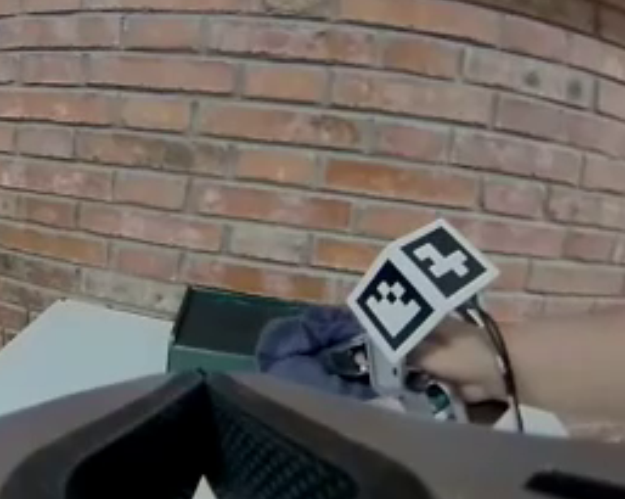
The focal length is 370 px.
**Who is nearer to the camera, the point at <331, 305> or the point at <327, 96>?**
the point at <327, 96>

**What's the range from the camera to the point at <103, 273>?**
545 mm

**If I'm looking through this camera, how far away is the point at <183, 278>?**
558 mm

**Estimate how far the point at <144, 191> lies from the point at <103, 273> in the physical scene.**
168 mm

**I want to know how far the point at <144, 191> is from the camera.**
504 mm

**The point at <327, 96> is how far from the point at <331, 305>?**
314 mm

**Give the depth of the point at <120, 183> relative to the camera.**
497 mm

